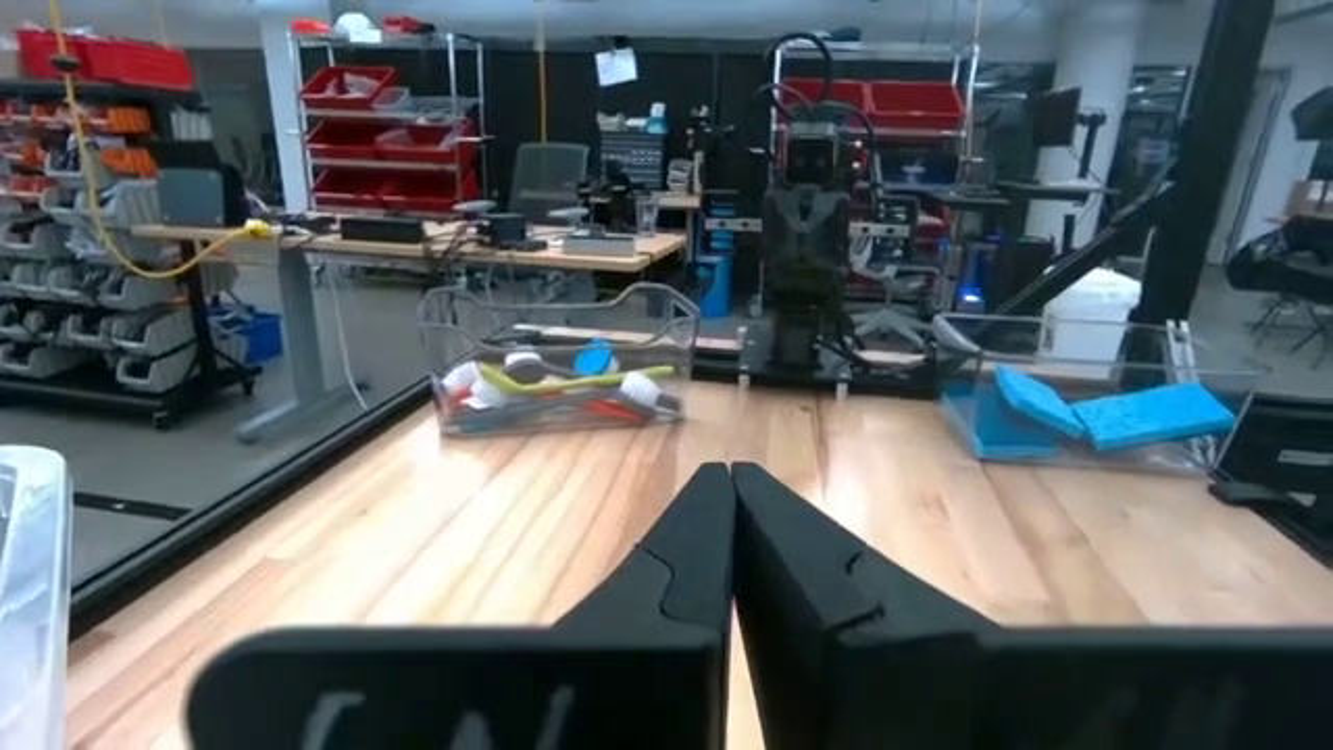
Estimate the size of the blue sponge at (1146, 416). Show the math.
Real size ≈ 11.2 cm
Opposite edges: (1085, 427), (1222, 404)
Apparent size = √((1222 − 1085)² + (427 − 404)²) = 139 px
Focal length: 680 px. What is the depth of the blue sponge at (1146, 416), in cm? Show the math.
Depth = focal length × real size / apparent size = 680 × 11.2 / 139 = 54.8 cm
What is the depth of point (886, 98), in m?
4.406
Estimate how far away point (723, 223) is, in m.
4.429
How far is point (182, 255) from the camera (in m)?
2.472
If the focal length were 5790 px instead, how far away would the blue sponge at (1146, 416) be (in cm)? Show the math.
Depth = focal length × real size / apparent size = 5790 × 11.2 / 139 = 466.5 cm
